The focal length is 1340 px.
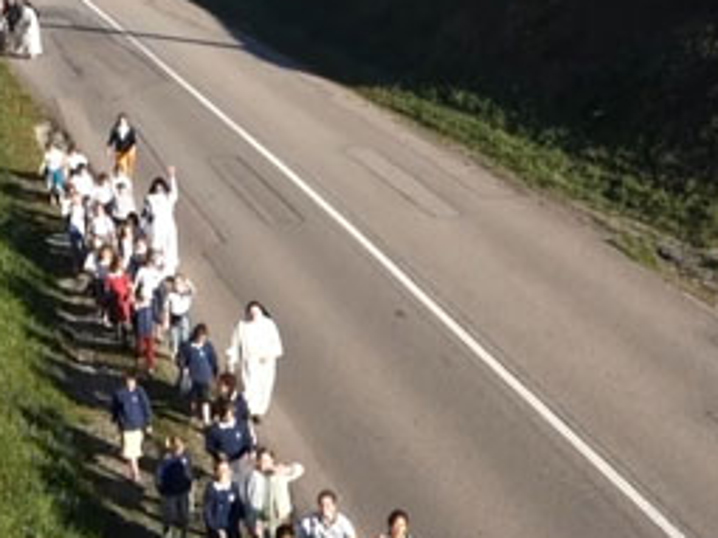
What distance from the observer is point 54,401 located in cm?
1554

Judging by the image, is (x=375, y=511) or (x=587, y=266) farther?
(x=587, y=266)

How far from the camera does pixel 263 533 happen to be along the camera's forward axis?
1217 cm

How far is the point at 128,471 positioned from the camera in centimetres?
1433

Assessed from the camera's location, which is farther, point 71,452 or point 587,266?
point 587,266

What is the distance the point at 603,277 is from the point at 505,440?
589 cm

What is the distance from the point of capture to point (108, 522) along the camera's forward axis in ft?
43.1

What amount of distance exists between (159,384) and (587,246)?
26.9ft

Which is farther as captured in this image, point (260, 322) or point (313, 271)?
point (313, 271)

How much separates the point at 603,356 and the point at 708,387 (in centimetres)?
145

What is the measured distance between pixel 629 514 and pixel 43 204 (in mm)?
13039

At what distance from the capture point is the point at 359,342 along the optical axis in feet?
58.4

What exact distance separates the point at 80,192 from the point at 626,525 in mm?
9772

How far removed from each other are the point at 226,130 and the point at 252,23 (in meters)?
13.2

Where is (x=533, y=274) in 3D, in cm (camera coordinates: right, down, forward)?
(263, 9, 2042)

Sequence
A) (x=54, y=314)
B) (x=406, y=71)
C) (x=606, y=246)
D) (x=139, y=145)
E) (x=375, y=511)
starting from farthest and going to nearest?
(x=406, y=71), (x=139, y=145), (x=606, y=246), (x=54, y=314), (x=375, y=511)

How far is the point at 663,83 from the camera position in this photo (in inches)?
1059

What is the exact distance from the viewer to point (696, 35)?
27.5 m

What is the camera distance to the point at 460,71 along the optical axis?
31951 mm

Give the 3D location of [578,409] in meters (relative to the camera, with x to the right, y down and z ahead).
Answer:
(2.59, 1.66, 15.93)

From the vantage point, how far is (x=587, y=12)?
3101 cm

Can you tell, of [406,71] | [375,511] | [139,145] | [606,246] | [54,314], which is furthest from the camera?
[406,71]

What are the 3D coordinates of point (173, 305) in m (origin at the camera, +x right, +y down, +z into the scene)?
(-2.26, 0.44, 16.27)
